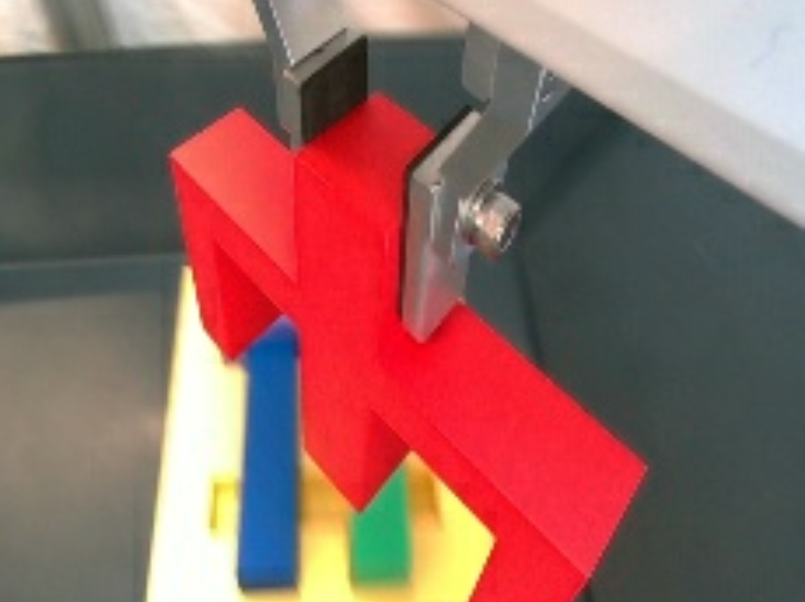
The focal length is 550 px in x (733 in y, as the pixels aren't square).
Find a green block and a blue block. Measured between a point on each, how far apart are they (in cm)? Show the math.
Green block: pixel (379, 533), depth ≈ 33.9 cm
Blue block: pixel (267, 516), depth ≈ 34.6 cm
Difference across the image ≈ 7.1 cm
Depth difference = 34.6 − 33.9 = 0.7 cm
Distance = √(difference across the image² + depth difference²) = √(7.1² + 0.7²) = 7.1 cm
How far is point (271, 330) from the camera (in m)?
0.410
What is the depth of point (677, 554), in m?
0.354
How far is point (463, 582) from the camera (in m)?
0.352
